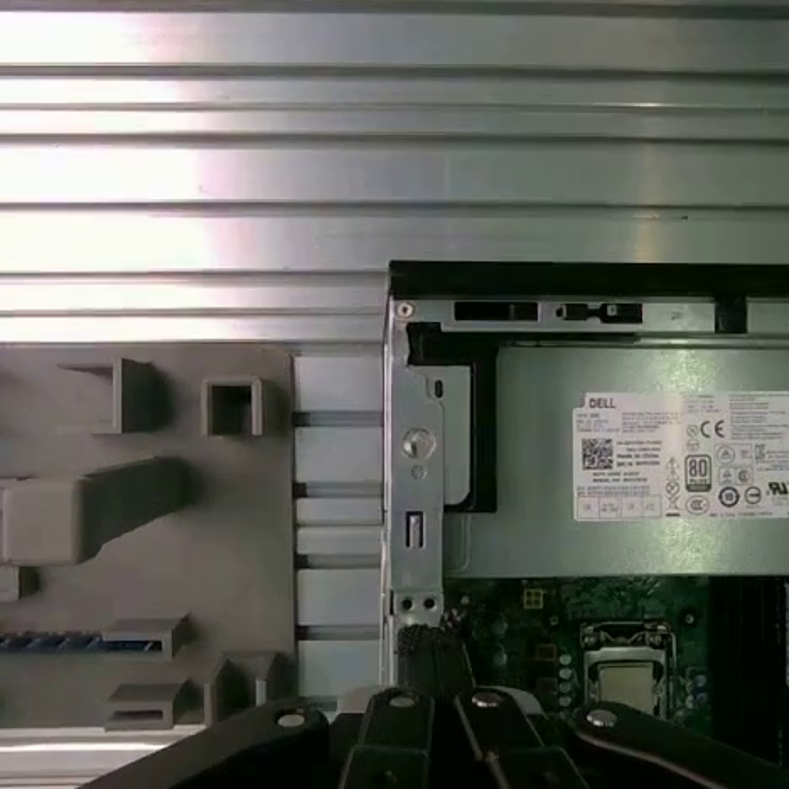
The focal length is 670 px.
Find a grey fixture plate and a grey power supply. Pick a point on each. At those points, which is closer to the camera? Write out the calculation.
Grey fixture plate: pixel (191, 570), depth ≈ 36.6 cm
Grey power supply: pixel (644, 488), depth ≈ 22.0 cm
Depths: 22.0 < 36.6
Answer: grey power supply
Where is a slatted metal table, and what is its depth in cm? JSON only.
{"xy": [359, 149], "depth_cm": 38.1}
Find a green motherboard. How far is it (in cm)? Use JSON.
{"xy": [526, 612], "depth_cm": 35.8}
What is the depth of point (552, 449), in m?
0.22
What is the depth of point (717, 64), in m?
0.39
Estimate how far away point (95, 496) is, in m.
0.24
